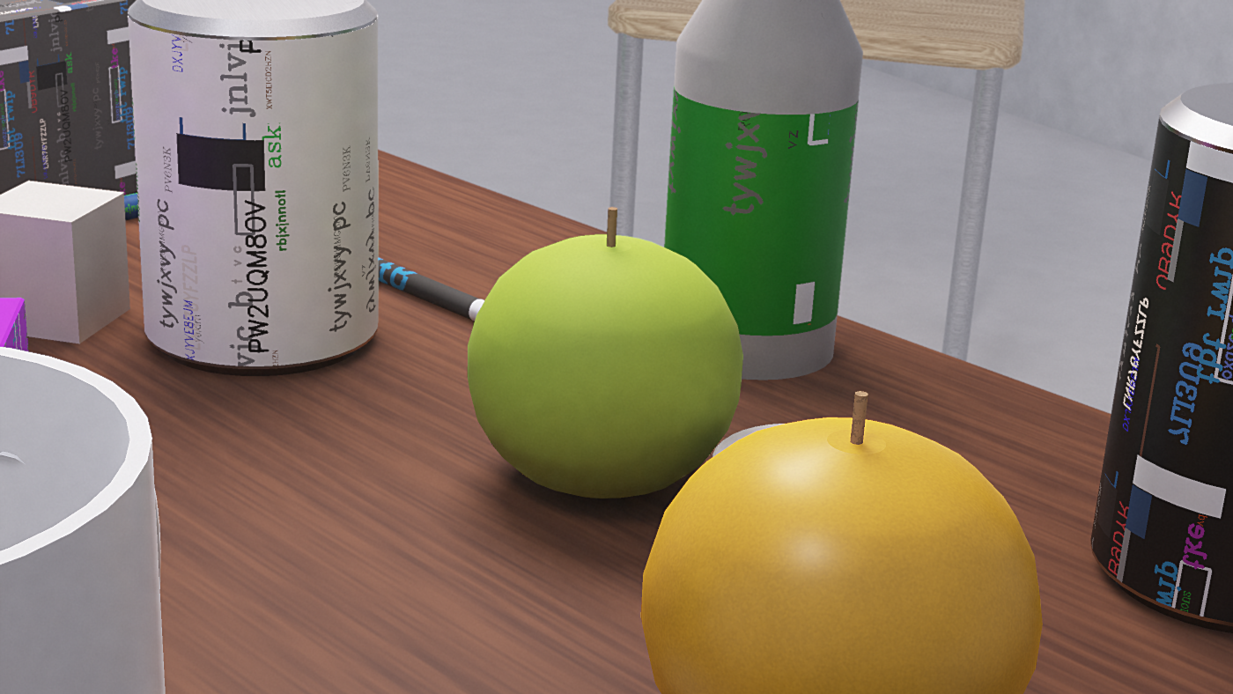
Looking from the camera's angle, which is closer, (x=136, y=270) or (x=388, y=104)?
(x=136, y=270)

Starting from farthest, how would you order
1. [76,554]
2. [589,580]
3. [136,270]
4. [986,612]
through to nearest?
[136,270], [589,580], [986,612], [76,554]

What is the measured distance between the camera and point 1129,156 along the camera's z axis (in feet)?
10.616

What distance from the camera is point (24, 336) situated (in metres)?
0.530

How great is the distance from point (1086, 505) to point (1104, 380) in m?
1.795

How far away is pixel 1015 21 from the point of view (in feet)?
6.385

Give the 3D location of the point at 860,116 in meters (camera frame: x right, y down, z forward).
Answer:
(0.462, -0.436, 3.414)

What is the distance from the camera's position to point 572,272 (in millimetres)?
461

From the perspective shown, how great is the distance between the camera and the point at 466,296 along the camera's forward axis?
60.7 centimetres

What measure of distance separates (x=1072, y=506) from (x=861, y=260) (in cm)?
214.1

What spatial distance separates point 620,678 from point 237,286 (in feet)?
0.654

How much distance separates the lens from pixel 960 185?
3008 mm

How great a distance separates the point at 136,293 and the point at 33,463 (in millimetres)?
339

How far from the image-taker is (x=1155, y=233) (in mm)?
423

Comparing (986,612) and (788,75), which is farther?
(788,75)

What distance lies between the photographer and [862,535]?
32.9cm

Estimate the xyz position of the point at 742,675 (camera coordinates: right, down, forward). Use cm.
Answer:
(2.3, 6.0, 33.2)
